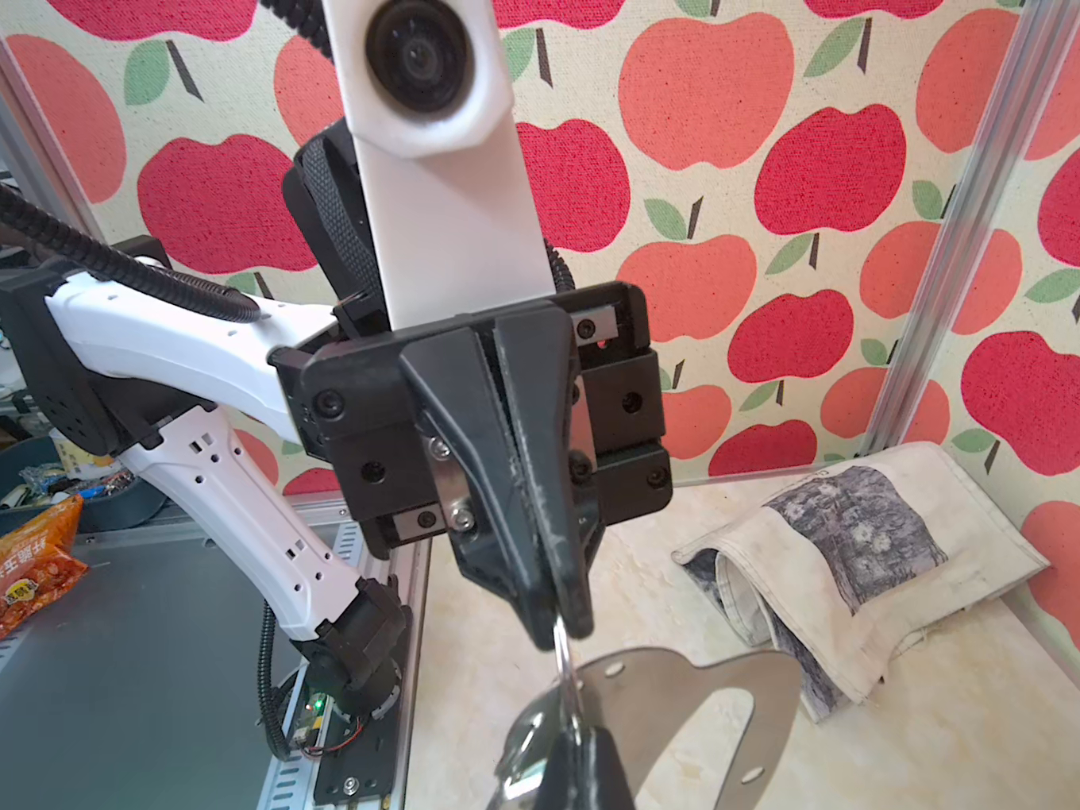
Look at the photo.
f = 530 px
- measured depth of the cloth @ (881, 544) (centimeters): 62.6
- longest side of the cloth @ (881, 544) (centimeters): 34.8
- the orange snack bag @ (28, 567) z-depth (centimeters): 63.5
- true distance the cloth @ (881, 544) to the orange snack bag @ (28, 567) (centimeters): 101.2
